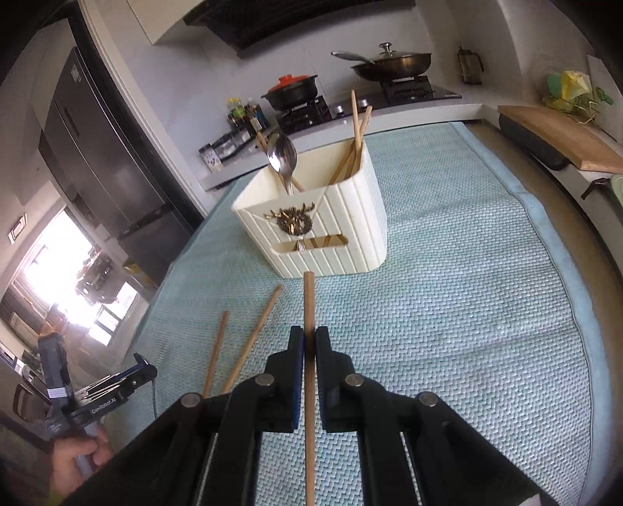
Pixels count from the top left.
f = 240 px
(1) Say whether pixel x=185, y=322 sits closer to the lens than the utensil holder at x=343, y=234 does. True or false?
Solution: false
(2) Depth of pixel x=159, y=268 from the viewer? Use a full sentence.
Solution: Relative to the camera, pixel x=159, y=268 sits at a depth of 1.397 m.
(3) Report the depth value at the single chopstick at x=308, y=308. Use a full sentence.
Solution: The image puts the single chopstick at x=308, y=308 at a depth of 0.134 m.
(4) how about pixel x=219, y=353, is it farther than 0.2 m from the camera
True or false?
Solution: true
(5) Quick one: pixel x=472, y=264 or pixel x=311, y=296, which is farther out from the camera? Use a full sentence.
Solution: Comparing pixel x=472, y=264 and pixel x=311, y=296, the more distant object is pixel x=472, y=264.
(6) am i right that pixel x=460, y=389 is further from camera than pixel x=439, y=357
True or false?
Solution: false
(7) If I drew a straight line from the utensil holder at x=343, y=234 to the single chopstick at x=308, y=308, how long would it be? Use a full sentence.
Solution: The 3D distance between the utensil holder at x=343, y=234 and the single chopstick at x=308, y=308 comes to 0.150 m.
